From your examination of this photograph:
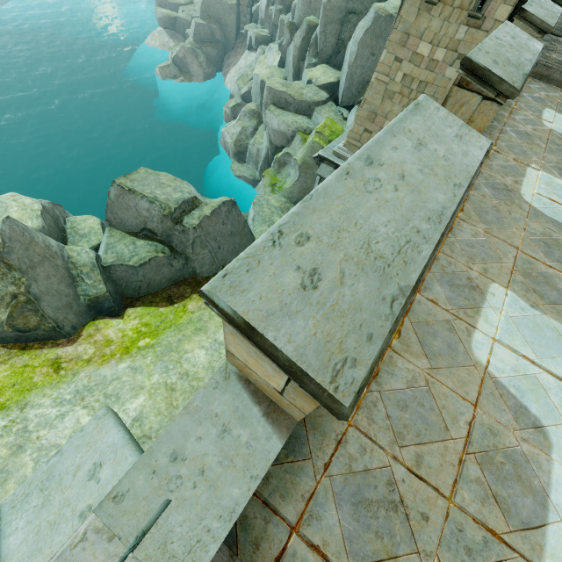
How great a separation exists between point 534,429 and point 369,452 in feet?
5.80

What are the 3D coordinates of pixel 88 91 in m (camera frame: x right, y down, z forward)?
(-32.28, -31.69, 47.06)

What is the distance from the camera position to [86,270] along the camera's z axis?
13.3 meters

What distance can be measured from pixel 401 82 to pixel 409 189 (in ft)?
45.1

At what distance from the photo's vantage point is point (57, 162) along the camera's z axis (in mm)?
45062

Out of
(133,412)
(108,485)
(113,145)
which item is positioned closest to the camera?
(108,485)

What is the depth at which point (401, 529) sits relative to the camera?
220 cm

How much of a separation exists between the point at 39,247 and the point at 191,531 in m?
14.7

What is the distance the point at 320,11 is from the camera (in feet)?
80.2

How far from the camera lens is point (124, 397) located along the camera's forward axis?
10.3 meters

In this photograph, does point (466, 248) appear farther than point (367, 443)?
Yes

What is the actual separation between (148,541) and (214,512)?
31 cm

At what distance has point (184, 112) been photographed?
40.5 m

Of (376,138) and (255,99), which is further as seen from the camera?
(255,99)

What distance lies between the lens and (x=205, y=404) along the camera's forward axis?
163 centimetres

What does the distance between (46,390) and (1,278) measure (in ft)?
15.1

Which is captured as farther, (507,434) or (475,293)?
(475,293)

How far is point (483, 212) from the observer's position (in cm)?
461

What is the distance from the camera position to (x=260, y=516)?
2156mm

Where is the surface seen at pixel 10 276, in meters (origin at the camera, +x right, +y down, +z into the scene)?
(-10.33, -0.18, 10.72)

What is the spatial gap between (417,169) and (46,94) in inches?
2636

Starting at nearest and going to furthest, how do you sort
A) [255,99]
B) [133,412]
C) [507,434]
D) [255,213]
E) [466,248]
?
[507,434] → [466,248] → [133,412] → [255,213] → [255,99]

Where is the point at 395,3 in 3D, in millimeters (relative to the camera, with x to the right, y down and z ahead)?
(7812, -18947, 19156)
